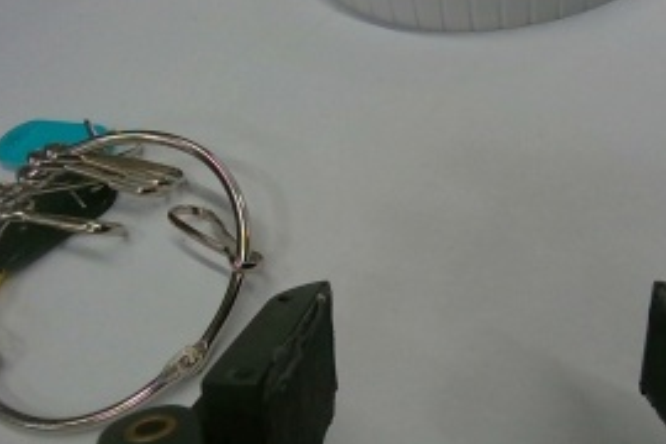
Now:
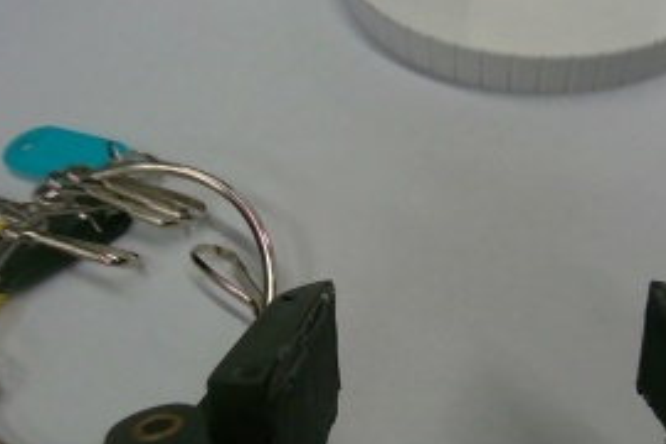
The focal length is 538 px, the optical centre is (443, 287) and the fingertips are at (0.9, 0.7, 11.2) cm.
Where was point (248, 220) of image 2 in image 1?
[219, 176]
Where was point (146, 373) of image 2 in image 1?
[136, 332]
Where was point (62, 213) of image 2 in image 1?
[47, 191]
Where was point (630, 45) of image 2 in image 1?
out of view
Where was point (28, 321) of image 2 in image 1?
[24, 297]
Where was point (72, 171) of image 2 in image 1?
[50, 149]
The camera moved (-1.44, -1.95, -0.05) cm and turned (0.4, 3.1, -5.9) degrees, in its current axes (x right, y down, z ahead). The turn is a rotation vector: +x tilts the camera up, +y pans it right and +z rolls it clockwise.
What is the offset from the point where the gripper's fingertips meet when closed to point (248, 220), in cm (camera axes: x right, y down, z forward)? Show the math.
Same point in image 1: (219, 176)
Lens distortion: small
With the camera's turn undone = (219, 176) rotated by (-0.4, -3.1, 5.9) degrees = (197, 153)
Disparity in y = 153 − 220 = -67 px
Pixels from centre = 153 − 287 = -134 px
Depth = (focal length × move down − pixels from centre × move ahead) / disparity = (538 × (-1.95) − (-134) × (-0.05)) / (-67) = (-1049.1 − 6.7) / (-67) = -1055.8 / (-67) = 15.8 cm
Right of the camera = (x − centre x) × depth / focal length = (248 − 443) × 15.8 / 538 = -5.7 cm
Down from the camera = (y − centre y) × depth / focal length = (220 − 287) × 15.8 / 538 = -2.0 cm
Offset = (right, down, depth) − fingertips = (-5.7, -2.0, 15.8) − (0.9, 0.7, 11.2) = (-6.6, -2.7, 4.6) cm
Would closing now pinch that exact spot? no
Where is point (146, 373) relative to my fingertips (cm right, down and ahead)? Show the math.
Same point in image 1: (136, 332)
Lens distortion: small
With the camera's turn undone = (136, 332) rotated by (-0.4, -3.1, 5.9) degrees = (93, 303)
Disparity in y = 303 − 373 = -70 px
Pixels from centre = 303 − 287 = 16 px
Depth = (focal length × move down − pixels from centre × move ahead) / disparity = (538 × (-1.95) − 16 × (-0.05)) / (-70) = (-1049.1 − (-0.8)) / (-70) = -1048.3 / (-70) = 15.0 cm
Right of the camera = (x − centre x) × depth / focal length = (146 − 443) × 15.0 / 538 = -8.3 cm
Down from the camera = (y − centre y) × depth / focal length = (373 − 287) × 15.0 / 538 = 2.4 cm
Offset = (right, down, depth) − fingertips = (-8.3, 2.4, 15.0) − (0.9, 0.7, 11.2) = (-9.2, 1.7, 3.8) cm
Would closing now pinch that exact spot? no
